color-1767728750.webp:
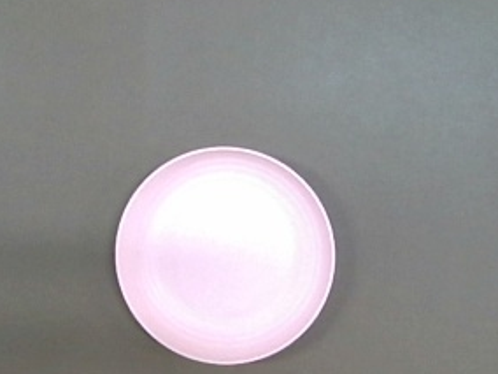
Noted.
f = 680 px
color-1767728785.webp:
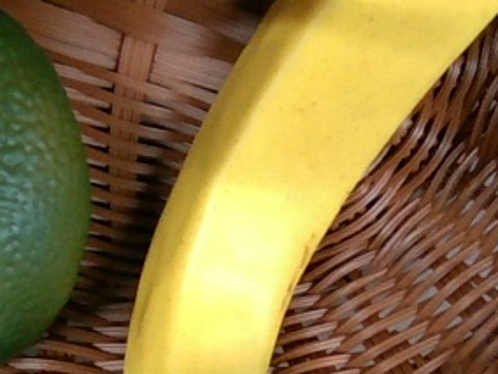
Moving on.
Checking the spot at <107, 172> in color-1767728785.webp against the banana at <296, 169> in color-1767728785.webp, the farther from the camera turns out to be the spot at <107, 172> in color-1767728785.webp.
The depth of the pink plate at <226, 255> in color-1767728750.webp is 0.62 meters.
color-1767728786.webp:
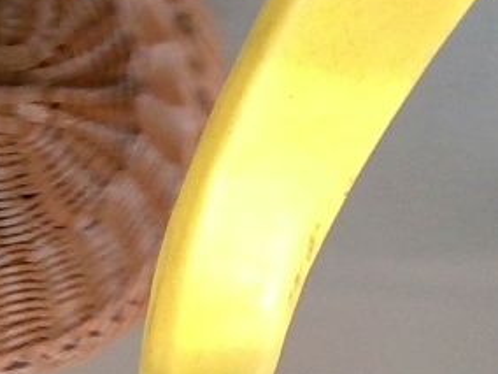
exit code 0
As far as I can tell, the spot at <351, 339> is 0.39 meters from the camera.
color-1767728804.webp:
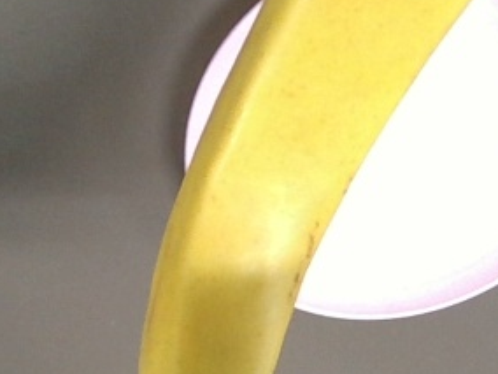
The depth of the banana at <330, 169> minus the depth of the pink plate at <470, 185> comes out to -0.22 meters.
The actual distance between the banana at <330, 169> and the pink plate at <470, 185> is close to 0.24 meters.
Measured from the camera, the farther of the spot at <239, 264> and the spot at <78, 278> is the spot at <78, 278>.
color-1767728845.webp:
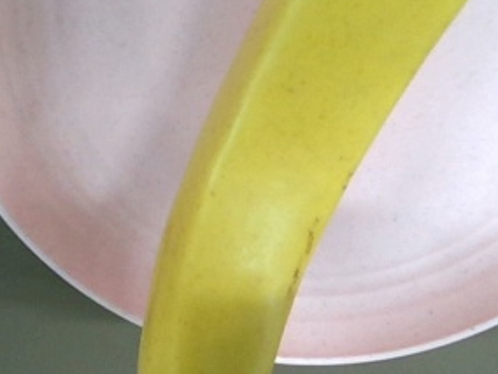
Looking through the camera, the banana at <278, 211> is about 0.13 meters away.
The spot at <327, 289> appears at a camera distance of 0.22 meters.
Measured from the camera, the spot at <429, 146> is 0.20 meters away.
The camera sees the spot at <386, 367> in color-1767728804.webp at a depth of 0.43 meters.
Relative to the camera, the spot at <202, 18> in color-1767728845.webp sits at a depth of 0.18 meters.
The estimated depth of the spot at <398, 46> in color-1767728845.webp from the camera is 0.12 meters.
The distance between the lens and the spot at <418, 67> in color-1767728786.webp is 0.14 meters.
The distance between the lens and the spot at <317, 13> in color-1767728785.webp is 0.14 meters.
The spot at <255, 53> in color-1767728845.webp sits 0.13 meters from the camera.
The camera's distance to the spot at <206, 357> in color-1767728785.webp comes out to 0.15 meters.
